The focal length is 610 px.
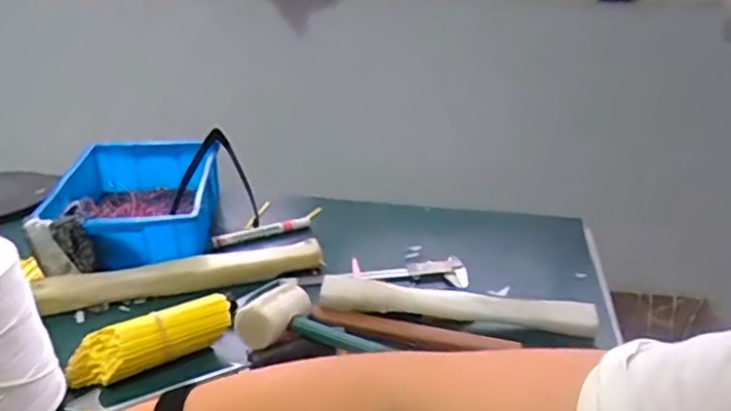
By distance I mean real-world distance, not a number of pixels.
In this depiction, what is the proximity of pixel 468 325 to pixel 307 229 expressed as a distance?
311 mm

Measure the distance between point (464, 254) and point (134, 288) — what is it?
439mm

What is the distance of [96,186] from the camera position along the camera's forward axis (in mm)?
972

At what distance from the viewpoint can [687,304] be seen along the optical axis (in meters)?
1.375

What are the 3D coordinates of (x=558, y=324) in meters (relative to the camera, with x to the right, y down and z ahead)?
(0.211, 0.130, 0.670)

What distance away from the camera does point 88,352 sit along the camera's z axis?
0.596 metres

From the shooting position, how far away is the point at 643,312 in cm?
135.0

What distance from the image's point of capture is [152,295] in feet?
2.429

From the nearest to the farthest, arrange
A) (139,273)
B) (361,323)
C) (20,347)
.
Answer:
(20,347), (361,323), (139,273)

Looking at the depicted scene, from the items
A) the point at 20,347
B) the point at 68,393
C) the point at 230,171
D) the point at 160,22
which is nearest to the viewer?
the point at 20,347

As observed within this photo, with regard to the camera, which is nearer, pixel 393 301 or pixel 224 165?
pixel 393 301

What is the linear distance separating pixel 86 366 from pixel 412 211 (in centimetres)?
50.3

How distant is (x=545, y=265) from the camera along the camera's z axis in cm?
82.7

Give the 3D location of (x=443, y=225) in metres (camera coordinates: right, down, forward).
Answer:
(0.117, 0.030, 0.914)

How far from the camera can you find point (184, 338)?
2.020 ft

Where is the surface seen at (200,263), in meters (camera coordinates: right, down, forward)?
(-0.202, 0.071, 0.752)

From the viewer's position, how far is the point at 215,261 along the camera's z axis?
75.6 cm

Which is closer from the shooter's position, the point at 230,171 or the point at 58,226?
the point at 58,226

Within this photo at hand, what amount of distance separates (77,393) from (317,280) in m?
0.286

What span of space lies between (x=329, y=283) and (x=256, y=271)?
12.9 centimetres

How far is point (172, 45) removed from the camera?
1644mm

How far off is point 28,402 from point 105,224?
0.850 ft

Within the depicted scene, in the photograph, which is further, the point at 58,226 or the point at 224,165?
the point at 224,165
